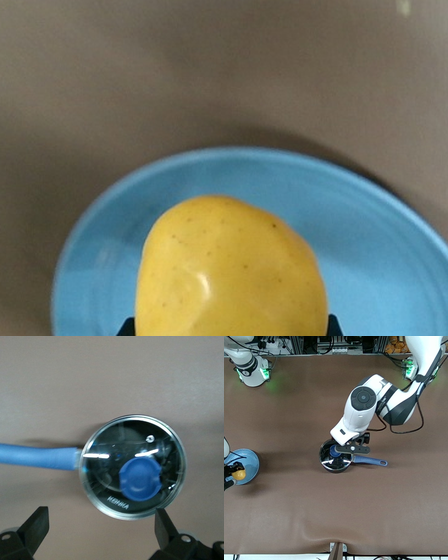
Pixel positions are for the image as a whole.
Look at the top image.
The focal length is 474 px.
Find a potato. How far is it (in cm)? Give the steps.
Pixel: (229, 325)
Edges: (135, 326), (326, 326)
Span in the image = 326 - 135 = 191 px
True span ≈ 5.4 cm
Distance = focal length × true span / span in the image = 474 × 5.4 / 191 = 13.4 cm
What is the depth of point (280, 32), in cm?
18.8
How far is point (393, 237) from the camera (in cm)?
19.2
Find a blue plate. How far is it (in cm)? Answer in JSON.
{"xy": [406, 276], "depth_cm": 19.7}
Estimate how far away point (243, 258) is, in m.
0.130
